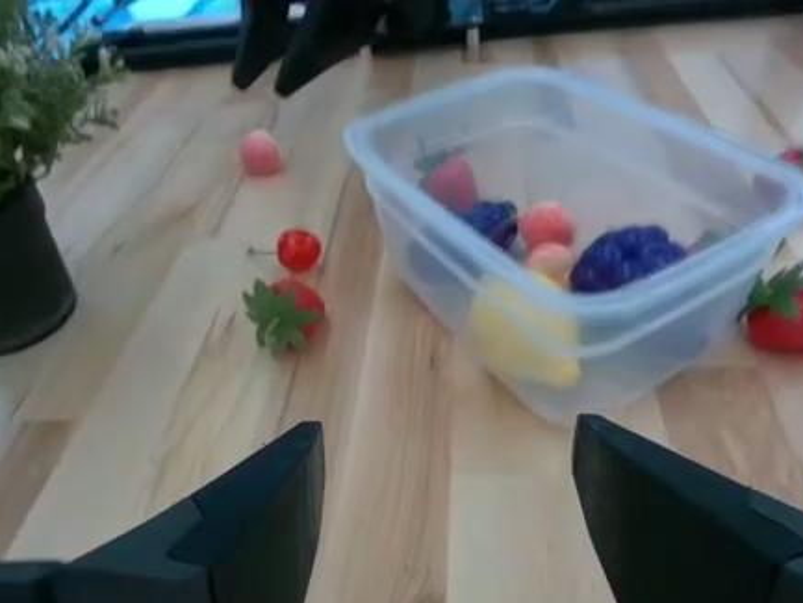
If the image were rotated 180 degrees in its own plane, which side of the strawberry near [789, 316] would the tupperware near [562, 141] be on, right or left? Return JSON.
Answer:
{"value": "right"}
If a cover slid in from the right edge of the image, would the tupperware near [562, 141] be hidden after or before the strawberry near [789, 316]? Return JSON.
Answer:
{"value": "after"}
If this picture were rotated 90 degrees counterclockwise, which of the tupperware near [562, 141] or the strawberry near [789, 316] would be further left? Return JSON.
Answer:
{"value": "the tupperware"}
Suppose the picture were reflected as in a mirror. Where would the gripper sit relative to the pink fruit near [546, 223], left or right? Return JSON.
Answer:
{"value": "right"}
